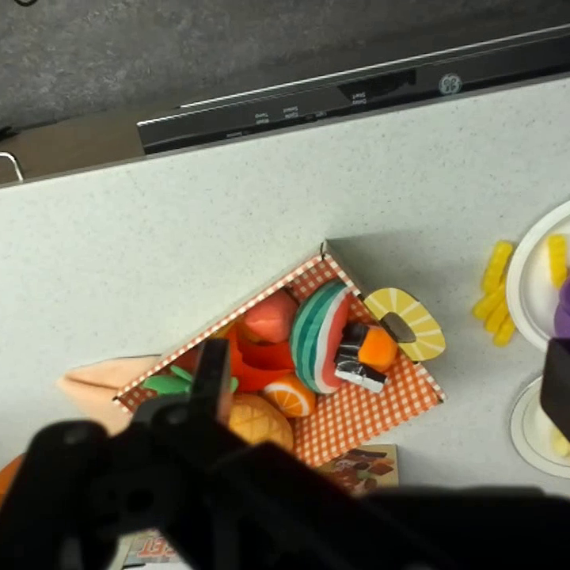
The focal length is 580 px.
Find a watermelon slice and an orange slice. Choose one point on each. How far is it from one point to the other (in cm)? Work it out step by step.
Watermelon slice: at (315, 332), depth ≈ 55.3 cm
Orange slice: at (290, 396), depth ≈ 60.9 cm
Gap in the image plane ≈ 7.4 cm
Depth gap = 60.9 − 55.3 = 5.6 cm
Distance = √(gap in the image plane² + depth gap²) = √(7.4² + 5.6²) = 9.3 cm
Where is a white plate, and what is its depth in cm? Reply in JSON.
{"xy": [518, 278], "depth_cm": 53.3}
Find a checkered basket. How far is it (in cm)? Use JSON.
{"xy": [370, 416], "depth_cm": 56.5}
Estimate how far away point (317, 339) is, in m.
0.56
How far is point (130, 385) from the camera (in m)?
0.57
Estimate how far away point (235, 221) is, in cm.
57.6
